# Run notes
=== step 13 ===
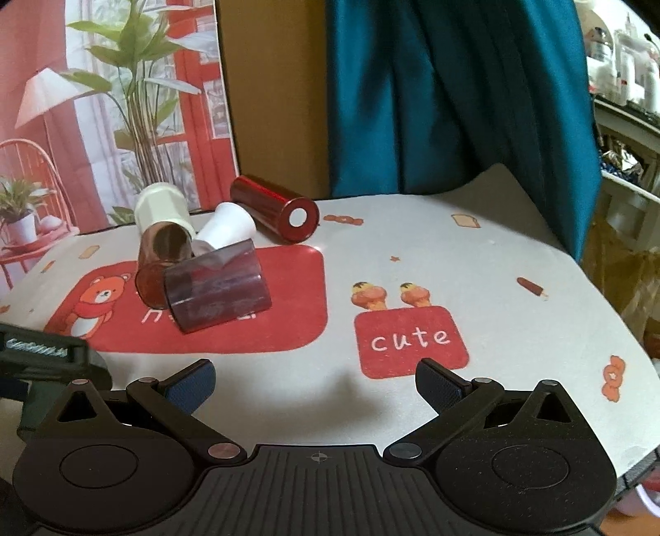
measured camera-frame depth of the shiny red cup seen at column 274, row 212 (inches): 15.3
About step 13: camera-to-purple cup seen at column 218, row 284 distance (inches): 10.5
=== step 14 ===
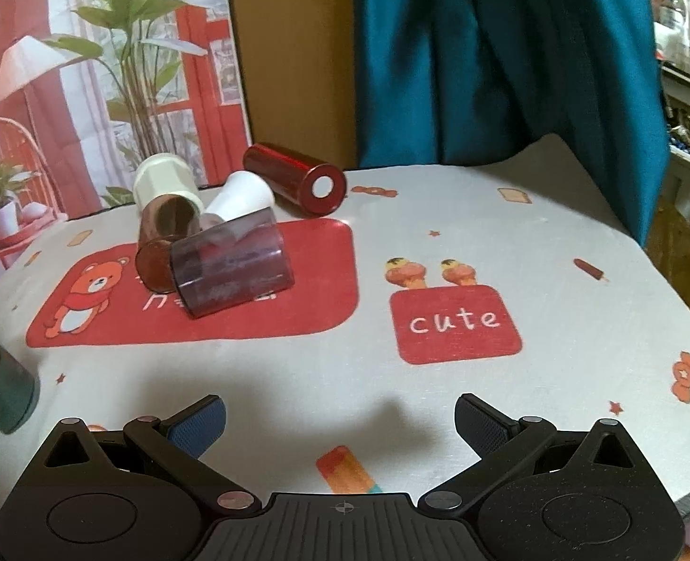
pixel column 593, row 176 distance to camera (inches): 15.3
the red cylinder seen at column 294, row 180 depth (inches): 15.3
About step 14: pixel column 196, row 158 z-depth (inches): 27.1
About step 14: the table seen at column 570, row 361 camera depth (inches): 8.5
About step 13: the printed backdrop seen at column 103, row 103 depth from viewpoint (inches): 20.1
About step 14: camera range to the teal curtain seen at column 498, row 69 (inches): 15.1
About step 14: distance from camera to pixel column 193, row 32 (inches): 21.0
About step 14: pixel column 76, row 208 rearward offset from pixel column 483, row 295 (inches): 15.7
